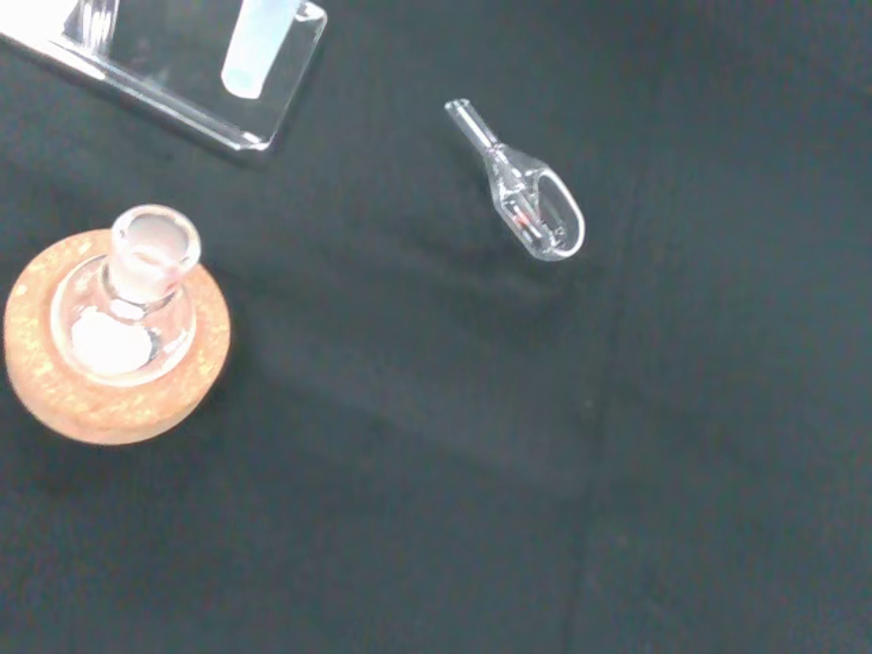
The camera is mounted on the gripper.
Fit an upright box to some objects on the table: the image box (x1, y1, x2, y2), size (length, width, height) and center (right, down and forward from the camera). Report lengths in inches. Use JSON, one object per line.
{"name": "clear glass scoop", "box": [446, 99, 585, 262], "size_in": [4.2, 1.2, 0.8], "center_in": [1.7, -3.2, 18.0]}

